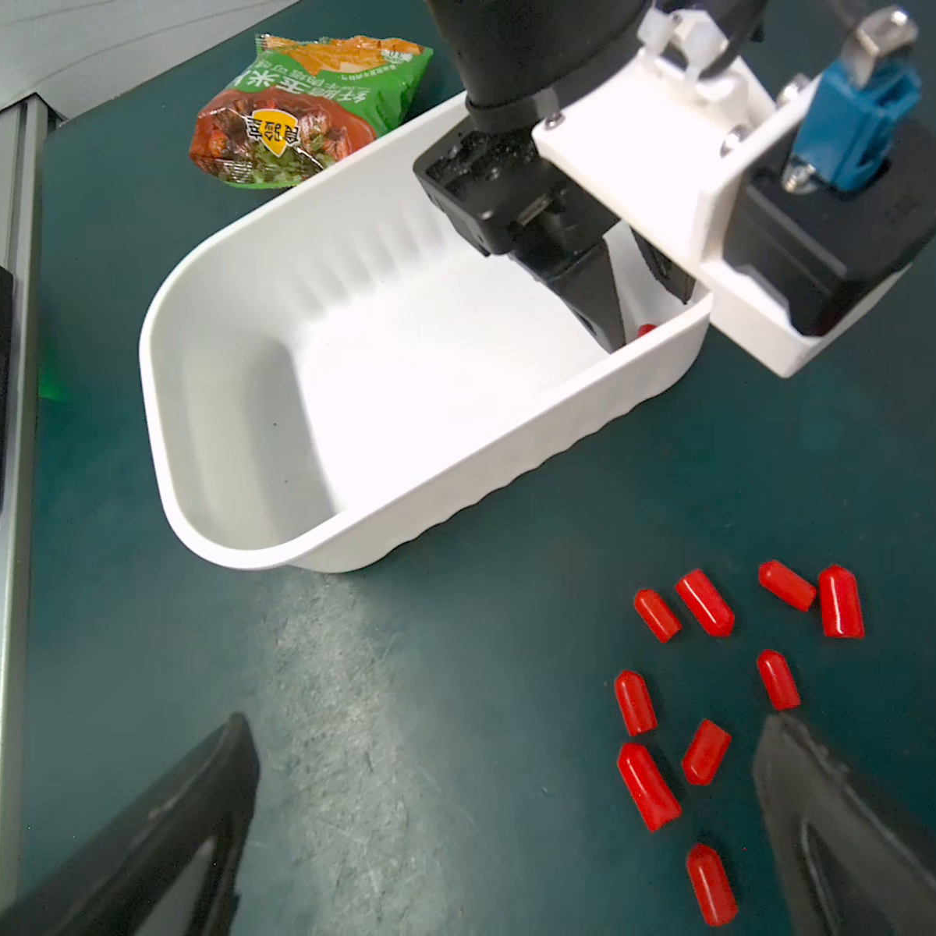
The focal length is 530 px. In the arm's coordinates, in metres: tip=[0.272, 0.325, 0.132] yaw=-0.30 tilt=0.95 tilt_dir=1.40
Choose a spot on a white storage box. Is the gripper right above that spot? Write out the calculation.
White storage box: pixel (368, 368)
Where the gripper would land: (552, 752)
Gap right in the picture ≈ -0.095 m
Gap up in the picture ≈ 0.176 m
Picture right, in the arm's axes = (cos(yaw), sin(yaw)) = (cos(-0.30), sin(-0.30)) = (0.955, -0.296)
Picture up, in the arm's axes = (-sin(yaw), cos(yaw)) = (0.296, 0.955)
Move = gap right * picture right + gap up * picture up = -0.095 * (0.955, -0.296) + 0.176 * (0.296, 0.955) = (-0.039, 0.196) m
Target = tip + move = (0.272, 0.325) + (-0.039, 0.196) = (0.233, 0.521) m
Length of the move = sqrt((-0.039)^2 + 0.196^2) = 0.200 m
Lined up (within 0.02 m)? 0.200 >= 0.02, so no
